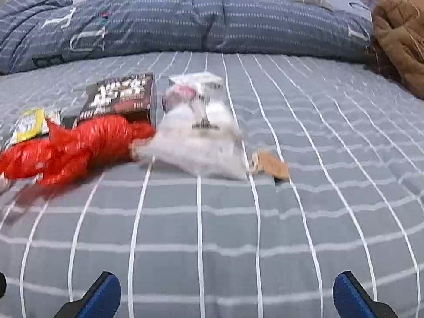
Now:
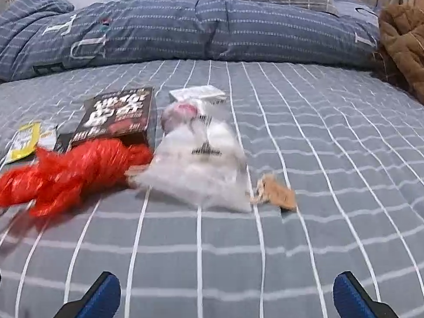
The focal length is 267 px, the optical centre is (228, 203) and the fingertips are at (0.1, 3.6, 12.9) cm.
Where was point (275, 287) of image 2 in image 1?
[270, 244]
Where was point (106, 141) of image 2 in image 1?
[111, 118]
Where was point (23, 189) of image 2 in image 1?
[32, 160]
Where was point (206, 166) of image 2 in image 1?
[205, 140]
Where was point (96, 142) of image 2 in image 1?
[102, 118]
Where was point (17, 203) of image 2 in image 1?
[24, 177]
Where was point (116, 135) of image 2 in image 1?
[121, 113]
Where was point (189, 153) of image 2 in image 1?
[189, 128]
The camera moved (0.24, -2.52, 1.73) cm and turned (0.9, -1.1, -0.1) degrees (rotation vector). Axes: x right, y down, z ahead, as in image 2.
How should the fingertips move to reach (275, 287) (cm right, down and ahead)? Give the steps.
Match in image 1: (270, 244)
Lens distortion: too large to triangulate
Depth ≈ 18.1 cm
Right of the camera ≈ 3.3 cm
Down from the camera ≈ 6.0 cm
Offset = (right, down, depth) - fingertips = (3.3, 6.0, 18.1) - (0.1, 3.6, 12.9) = (3.2, 2.4, 5.2) cm
If I closed now, would that point be between the fingertips? no
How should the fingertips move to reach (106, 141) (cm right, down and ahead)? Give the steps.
Match in image 1: (111, 118)
Lens distortion: too large to triangulate
Depth ≈ 23.8 cm
Right of the camera ≈ -12.0 cm
Down from the camera ≈ -6.0 cm
Offset = (right, down, depth) - fingertips = (-12.0, -6.0, 23.8) - (0.1, 3.6, 12.9) = (-12.1, -9.6, 10.9) cm
If I closed now, would that point be between the fingertips? no
